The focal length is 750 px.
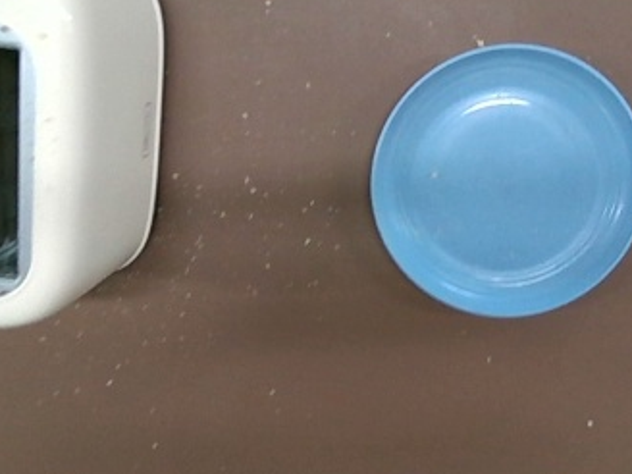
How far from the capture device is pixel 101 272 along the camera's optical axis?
1.599ft

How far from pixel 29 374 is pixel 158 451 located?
0.121m

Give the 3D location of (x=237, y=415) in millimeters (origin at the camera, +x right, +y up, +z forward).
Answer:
(-62, -144, 612)

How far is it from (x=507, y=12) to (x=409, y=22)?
0.071 metres

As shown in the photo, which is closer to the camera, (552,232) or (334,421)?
(552,232)

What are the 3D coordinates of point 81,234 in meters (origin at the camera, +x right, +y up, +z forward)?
(-0.133, 0.002, 0.433)

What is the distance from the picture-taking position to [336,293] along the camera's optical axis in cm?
58.3

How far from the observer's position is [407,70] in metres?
0.540

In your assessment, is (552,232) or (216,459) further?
(216,459)

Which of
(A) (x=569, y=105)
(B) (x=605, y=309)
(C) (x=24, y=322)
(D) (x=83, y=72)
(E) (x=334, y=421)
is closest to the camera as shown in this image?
(D) (x=83, y=72)

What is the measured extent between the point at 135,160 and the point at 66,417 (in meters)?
0.244

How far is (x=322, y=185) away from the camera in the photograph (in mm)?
564

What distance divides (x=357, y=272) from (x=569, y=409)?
20.4cm

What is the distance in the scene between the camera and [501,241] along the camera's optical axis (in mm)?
556

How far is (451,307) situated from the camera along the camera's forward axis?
578 mm

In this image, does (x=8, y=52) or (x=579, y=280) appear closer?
(x=8, y=52)

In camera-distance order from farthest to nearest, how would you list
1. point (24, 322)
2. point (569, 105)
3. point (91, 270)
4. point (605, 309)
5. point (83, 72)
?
1. point (605, 309)
2. point (569, 105)
3. point (91, 270)
4. point (24, 322)
5. point (83, 72)

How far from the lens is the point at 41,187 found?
0.410 m

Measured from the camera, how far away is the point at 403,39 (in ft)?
1.755

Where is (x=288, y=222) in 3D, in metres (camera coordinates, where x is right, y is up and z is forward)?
(-0.020, 0.012, 0.572)

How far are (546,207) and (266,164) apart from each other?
21.1 cm

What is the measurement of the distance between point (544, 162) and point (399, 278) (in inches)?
5.49

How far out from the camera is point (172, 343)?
0.602 metres
